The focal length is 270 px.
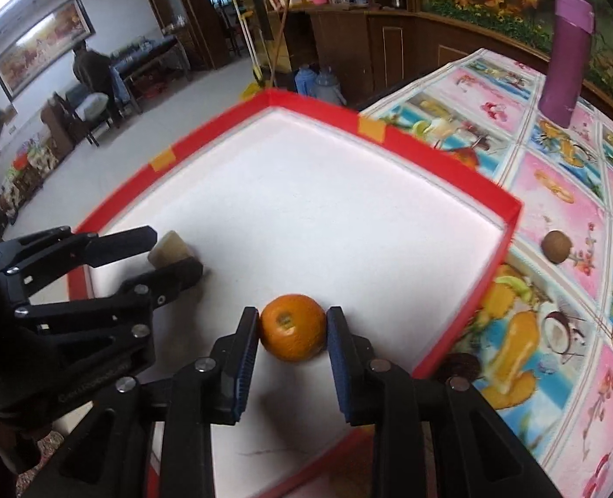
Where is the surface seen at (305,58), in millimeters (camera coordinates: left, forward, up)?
(-14, 1666, 1445)

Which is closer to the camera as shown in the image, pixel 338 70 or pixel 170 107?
pixel 338 70

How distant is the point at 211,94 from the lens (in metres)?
2.216

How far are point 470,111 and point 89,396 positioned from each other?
39.1 centimetres

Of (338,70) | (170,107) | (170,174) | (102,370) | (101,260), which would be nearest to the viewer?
(102,370)

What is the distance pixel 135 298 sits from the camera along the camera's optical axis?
9.5 centimetres

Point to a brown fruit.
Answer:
[556, 246]

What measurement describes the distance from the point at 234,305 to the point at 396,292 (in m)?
0.089

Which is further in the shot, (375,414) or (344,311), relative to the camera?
(344,311)

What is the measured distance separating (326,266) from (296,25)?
6.697 feet

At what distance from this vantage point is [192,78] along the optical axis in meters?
2.792

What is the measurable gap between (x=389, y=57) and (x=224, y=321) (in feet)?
4.888

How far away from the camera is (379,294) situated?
0.448ft

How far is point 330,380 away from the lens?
117mm

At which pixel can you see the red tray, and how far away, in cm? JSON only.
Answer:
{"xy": [511, 219], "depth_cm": 12.7}

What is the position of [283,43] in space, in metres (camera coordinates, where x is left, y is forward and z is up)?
(0.142, 1.506, 1.482)

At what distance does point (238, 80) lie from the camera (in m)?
2.322

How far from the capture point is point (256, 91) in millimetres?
1925

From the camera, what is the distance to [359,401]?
0.222 ft

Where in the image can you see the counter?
[555, 188]
